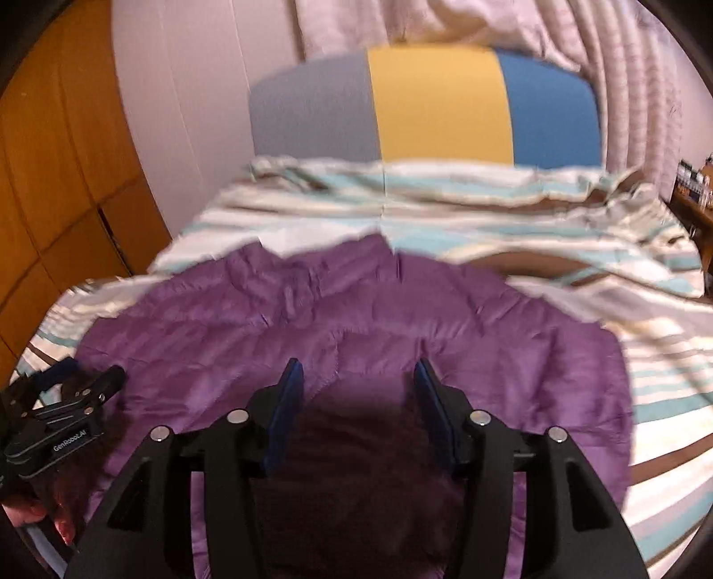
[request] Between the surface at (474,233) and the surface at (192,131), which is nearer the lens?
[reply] The surface at (474,233).
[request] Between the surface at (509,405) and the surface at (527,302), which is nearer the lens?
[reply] The surface at (509,405).
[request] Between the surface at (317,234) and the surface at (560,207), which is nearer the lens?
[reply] The surface at (317,234).
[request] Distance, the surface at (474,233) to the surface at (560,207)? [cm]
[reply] Approximately 35.4 cm.
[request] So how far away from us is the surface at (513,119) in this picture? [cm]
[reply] Approximately 52.6 cm.
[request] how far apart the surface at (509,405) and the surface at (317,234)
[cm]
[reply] Approximately 33.6 cm.
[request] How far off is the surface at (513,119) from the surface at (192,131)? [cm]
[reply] Approximately 127.6 cm.
